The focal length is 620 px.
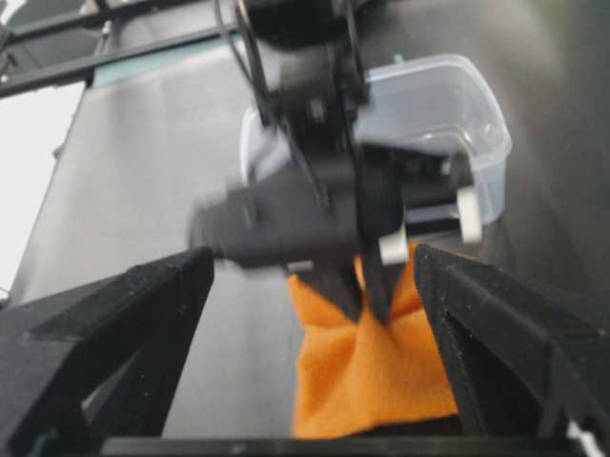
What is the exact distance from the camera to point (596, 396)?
0.252 feet

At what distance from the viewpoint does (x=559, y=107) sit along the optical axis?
1.697 feet

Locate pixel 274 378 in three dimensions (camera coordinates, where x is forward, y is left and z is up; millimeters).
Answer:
(420, 18, -96)

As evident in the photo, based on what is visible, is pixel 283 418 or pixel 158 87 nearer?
pixel 283 418

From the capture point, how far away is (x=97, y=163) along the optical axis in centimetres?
63.6

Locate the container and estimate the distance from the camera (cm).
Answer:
(477, 114), 48.1 cm

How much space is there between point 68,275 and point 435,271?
18.17 inches

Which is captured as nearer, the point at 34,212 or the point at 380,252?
the point at 380,252

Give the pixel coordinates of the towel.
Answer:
(371,371)

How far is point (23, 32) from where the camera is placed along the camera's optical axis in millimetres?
932

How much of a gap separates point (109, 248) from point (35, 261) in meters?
0.071

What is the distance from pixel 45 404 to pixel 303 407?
30.5 cm

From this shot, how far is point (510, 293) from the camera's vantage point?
106 mm

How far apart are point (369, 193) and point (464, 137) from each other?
280mm

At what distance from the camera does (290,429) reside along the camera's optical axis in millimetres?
395

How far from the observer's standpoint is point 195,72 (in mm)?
707

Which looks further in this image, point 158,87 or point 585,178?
point 158,87

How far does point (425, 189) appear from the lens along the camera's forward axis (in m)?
0.291

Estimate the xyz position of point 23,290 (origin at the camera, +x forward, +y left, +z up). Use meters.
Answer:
(0.535, 0.240, -0.046)
